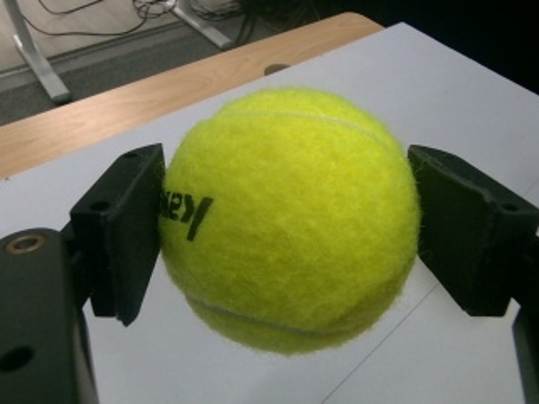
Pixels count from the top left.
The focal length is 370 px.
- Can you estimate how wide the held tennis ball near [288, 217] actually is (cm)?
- about 6.6 cm
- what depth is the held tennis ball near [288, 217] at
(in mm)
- about 79 mm
